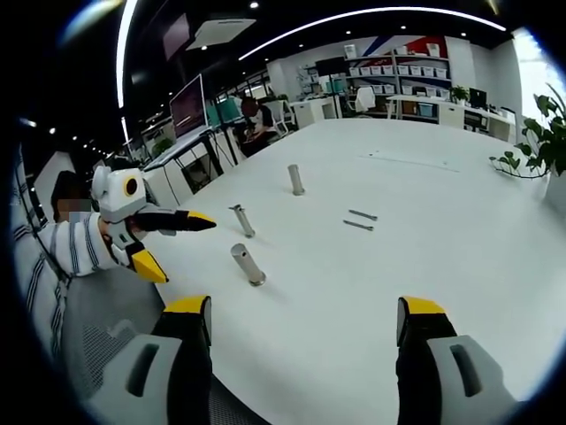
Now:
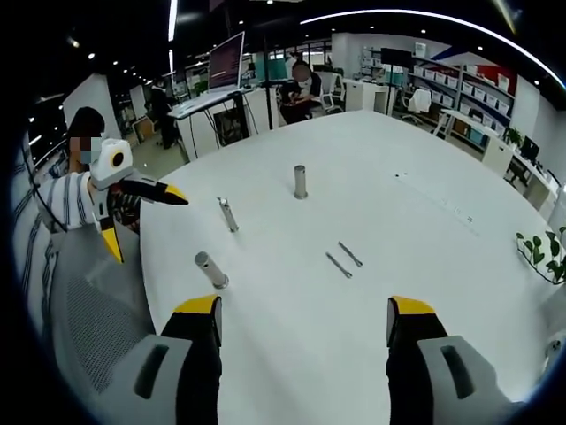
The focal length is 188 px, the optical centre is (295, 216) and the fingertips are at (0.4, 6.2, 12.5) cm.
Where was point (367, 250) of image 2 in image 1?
[376, 207]
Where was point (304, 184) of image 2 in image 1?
[300, 181]
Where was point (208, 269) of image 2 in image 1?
[246, 260]
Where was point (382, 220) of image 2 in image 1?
[375, 186]
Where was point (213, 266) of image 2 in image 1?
[250, 259]
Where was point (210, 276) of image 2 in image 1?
[247, 272]
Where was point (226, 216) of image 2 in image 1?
[242, 221]
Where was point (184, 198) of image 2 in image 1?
[210, 220]
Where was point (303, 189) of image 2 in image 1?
[300, 185]
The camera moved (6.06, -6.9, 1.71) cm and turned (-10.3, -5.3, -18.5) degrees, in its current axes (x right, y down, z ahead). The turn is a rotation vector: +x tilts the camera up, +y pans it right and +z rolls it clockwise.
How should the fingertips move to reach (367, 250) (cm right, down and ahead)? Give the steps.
Match in image 1: (376, 207)
Lens distortion: small
Without the rotation = (376, 207) rotated by (10.3, 5.3, 18.5) degrees = (403, 203)
Shift in y = 203 − 250 = -47 px
Pixels from centre = 203 − 216 = -13 px
Depth = (focal length × move down − pixels from centre × move ahead) / shift = (188 × (-6.9) − (-13) × 1.71) / (-47) = (-1297.2 − (-22.23)) / (-47) = -1274.97 / (-47) = 27.1 cm
Right of the camera ≈ 11.1 cm
Down from the camera ≈ 5.1 cm
From the fingertips = (right, down, depth) − fingertips = (11.1, 5.1, 27.1) − (0.4, 6.2, 12.5) = (10.7, -1.1, 14.6) cm
Between the fingers? no
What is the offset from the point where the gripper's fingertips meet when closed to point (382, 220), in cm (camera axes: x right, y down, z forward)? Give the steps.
Match in image 1: (375, 186)
Lens distortion: small
Without the rotation = (375, 186) rotated by (10.3, 5.3, 18.5) degrees = (411, 181)
Shift in y = 181 − 220 = -39 px
Pixels from centre = 181 − 216 = -35 px
Depth = (focal length × move down − pixels from centre × move ahead) / shift = (188 × (-6.9) − (-35) × 1.71) / (-39) = (-1297.2 − (-59.85)) / (-39) = -1237.35 / (-39) = 31.7 cm
Right of the camera ≈ 15.9 cm
Down from the camera ≈ 0.8 cm
From the fingertips = (right, down, depth) − fingertips = (15.9, 0.8, 31.7) − (0.4, 6.2, 12.5) = (15.5, -5.4, 19.2) cm
Between the fingers? no
